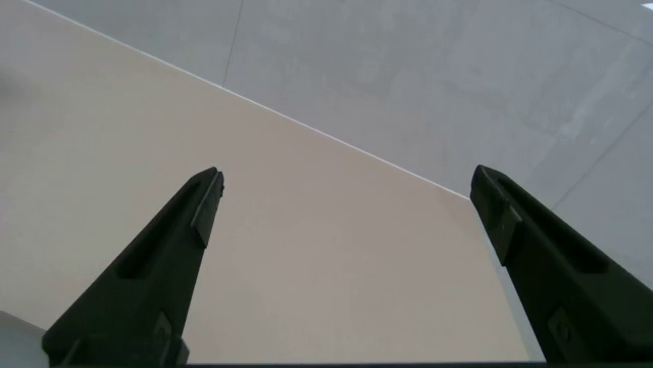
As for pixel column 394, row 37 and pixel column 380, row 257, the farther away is pixel column 394, row 37.
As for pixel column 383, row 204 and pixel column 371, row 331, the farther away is pixel column 383, row 204.
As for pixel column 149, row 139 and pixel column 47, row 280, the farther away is pixel column 149, row 139.
